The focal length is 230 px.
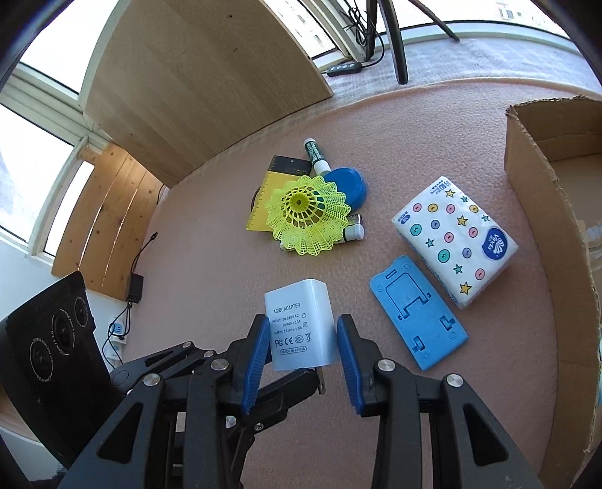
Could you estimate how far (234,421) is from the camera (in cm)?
7.9

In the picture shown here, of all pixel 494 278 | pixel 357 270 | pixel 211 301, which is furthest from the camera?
pixel 211 301

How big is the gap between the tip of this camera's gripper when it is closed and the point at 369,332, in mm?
58

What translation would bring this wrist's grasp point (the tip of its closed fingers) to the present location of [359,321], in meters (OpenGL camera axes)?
(0.042, -0.008, -0.037)

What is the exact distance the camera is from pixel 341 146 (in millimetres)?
238

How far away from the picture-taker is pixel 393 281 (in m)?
0.156

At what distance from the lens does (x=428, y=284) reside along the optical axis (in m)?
0.140

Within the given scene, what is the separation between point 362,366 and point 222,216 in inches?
12.36

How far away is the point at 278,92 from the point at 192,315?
14.52 inches

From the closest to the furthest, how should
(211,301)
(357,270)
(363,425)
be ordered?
(363,425), (357,270), (211,301)

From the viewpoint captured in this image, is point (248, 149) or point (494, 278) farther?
point (248, 149)

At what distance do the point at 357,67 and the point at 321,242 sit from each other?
0.322 metres

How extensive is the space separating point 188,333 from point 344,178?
28.4cm

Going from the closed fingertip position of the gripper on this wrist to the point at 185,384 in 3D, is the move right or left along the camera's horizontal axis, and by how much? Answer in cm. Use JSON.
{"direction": "left", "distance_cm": 4.5}

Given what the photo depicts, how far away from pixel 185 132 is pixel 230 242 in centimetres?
31.9

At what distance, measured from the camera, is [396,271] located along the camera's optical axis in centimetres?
15.8

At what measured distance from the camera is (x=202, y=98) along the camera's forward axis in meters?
0.323

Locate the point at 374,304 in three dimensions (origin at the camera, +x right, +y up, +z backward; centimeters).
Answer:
(5.3, -3.2, -16.4)

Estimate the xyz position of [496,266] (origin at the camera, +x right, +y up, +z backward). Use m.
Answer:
(0.111, -0.003, -0.098)

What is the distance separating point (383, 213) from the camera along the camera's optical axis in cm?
18.3

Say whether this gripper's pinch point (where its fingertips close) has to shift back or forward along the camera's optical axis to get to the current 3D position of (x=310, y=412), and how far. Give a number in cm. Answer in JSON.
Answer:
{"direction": "forward", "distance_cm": 3.1}

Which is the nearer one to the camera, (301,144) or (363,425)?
(363,425)

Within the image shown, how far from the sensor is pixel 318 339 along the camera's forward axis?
10.8 centimetres

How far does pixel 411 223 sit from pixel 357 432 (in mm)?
153

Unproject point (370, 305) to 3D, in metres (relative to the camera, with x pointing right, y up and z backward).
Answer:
(0.050, -0.033, -0.165)

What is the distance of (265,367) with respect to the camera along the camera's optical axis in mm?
200

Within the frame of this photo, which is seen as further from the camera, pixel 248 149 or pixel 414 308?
pixel 248 149
